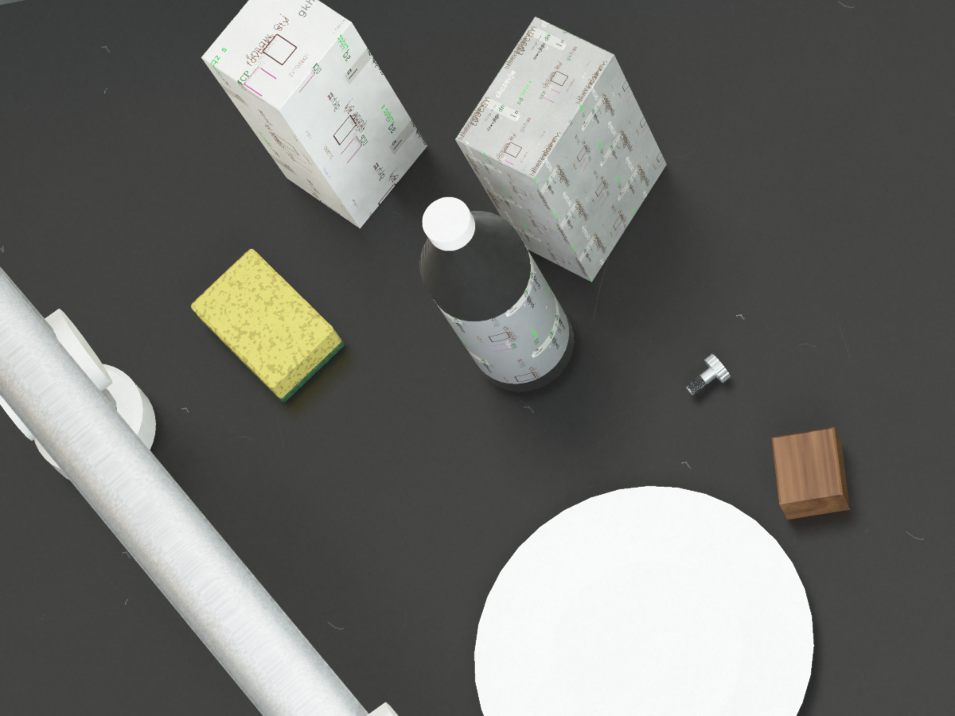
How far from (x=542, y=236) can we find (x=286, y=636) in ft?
1.488

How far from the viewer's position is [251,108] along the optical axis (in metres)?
2.394

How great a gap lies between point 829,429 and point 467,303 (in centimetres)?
24.4

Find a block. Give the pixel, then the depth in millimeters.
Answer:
(810, 473), 2323 millimeters

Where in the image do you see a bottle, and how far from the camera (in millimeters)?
(494, 296), 2293 millimeters

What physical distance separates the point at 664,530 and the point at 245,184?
40.2cm

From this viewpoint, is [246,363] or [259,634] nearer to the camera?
[259,634]

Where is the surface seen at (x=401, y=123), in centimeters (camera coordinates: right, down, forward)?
(-5.1, -15.6, 246.5)

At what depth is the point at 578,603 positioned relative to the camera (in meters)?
2.359

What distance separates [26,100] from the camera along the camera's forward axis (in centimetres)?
260.3

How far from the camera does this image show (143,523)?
6.800 feet

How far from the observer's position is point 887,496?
233.9cm

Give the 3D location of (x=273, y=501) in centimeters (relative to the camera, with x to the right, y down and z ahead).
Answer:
(-13.5, 9.5, 244.2)

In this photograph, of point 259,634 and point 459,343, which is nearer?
point 259,634

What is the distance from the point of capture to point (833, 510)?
7.676 feet

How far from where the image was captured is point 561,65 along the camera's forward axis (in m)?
2.317

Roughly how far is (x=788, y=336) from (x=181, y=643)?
1.457 ft

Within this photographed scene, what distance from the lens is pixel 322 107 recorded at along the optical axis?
2.371m

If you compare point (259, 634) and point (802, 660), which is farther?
point (802, 660)
